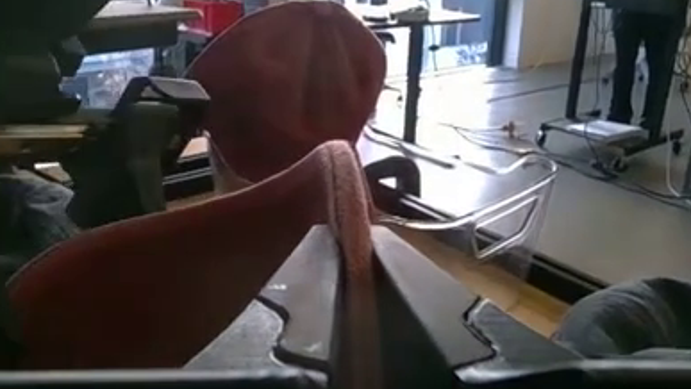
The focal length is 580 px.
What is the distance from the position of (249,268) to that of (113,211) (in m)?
0.08

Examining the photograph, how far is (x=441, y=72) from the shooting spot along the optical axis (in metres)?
5.12

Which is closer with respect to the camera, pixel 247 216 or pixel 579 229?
pixel 247 216

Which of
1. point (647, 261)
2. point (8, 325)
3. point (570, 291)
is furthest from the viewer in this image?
point (647, 261)

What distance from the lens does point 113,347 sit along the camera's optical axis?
0.542ft

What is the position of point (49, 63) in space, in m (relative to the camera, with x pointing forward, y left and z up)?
(0.203, 0.110, 0.049)

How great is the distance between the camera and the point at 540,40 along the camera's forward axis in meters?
5.20

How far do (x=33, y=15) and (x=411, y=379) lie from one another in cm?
18.7

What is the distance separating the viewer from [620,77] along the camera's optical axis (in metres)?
3.71

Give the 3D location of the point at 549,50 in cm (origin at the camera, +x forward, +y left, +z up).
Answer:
(527.1, -181.3, 129.9)

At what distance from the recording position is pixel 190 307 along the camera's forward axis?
0.549 ft

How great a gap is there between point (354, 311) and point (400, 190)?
0.56 meters

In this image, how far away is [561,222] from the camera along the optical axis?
9.010 ft

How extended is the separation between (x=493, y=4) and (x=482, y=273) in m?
5.11

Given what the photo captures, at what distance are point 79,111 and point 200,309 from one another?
10.7 cm

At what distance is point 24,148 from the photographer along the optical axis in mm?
202

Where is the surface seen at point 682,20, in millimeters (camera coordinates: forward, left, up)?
(3318, -1880, 981)

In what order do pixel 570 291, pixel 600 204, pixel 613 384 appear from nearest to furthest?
1. pixel 613 384
2. pixel 570 291
3. pixel 600 204

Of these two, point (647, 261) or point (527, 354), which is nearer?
point (527, 354)

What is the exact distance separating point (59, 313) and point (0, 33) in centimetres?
10.1

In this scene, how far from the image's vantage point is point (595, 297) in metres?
0.38

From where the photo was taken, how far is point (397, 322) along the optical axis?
0.08 m

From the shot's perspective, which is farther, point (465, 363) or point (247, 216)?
point (247, 216)
